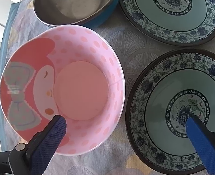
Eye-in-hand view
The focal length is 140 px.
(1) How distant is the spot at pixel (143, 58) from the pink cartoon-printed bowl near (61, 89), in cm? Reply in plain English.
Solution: Between the pink cartoon-printed bowl near (61, 89) and the spot at pixel (143, 58), the distance is 12.1 cm.
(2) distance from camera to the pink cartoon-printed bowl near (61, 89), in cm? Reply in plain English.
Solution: The pink cartoon-printed bowl near (61, 89) lies at roughly 19.6 cm from the camera.
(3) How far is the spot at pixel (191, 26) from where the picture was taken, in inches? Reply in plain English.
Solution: Relative to the camera, the spot at pixel (191, 26) sits at a depth of 6.8 in.
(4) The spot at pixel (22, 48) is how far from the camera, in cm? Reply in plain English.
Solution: The estimated depth of the spot at pixel (22, 48) from the camera is 14.4 cm.
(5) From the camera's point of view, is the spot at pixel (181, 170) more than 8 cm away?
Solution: yes
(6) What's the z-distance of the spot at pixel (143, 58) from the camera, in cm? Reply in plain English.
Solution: From the viewpoint of this photo, the spot at pixel (143, 58) is 18.6 cm away.
